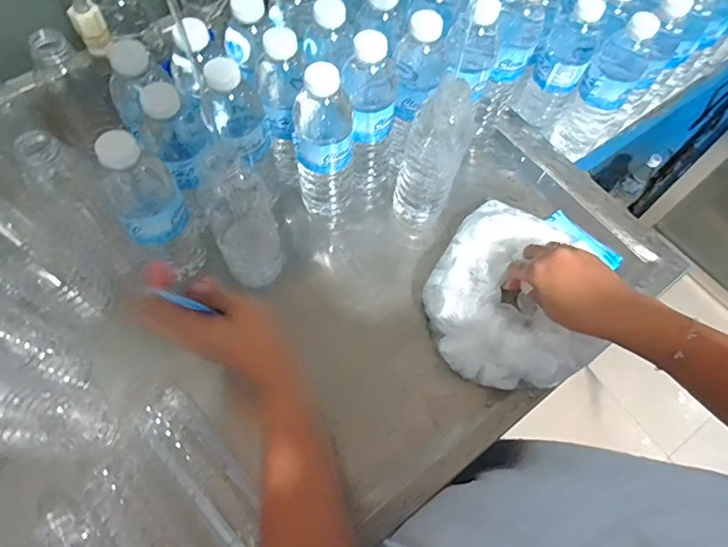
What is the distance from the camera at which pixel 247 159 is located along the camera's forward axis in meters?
0.490

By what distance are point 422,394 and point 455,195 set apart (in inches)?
10.55

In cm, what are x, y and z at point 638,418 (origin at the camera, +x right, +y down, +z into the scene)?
(74.1, 39.1, 130.1)

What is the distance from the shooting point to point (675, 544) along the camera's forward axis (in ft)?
0.687

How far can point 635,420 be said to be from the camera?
1299 millimetres

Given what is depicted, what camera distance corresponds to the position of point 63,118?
0.498 meters

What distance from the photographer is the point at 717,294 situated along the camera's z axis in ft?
4.991

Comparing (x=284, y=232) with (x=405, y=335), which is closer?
(x=405, y=335)

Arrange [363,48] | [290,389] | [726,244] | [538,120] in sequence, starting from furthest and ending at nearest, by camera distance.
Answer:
[726,244]
[538,120]
[363,48]
[290,389]

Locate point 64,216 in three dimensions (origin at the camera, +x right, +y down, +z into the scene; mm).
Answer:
(-269, -51, 433)

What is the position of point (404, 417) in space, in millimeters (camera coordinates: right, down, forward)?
(43, 151, 506)

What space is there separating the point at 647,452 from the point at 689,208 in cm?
95.0

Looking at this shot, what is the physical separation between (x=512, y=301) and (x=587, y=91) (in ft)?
0.956

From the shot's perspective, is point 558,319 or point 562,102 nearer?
point 558,319

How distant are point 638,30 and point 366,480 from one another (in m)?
0.571

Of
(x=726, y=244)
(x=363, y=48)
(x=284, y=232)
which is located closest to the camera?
(x=363, y=48)

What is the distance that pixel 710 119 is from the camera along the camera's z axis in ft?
4.228

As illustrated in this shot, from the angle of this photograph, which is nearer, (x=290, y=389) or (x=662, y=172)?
(x=290, y=389)

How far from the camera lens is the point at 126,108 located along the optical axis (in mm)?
454

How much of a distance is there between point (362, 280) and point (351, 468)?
8.30 inches

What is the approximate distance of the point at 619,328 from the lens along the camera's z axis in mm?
421

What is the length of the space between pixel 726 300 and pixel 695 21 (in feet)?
3.997

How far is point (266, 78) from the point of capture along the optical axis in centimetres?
48.5
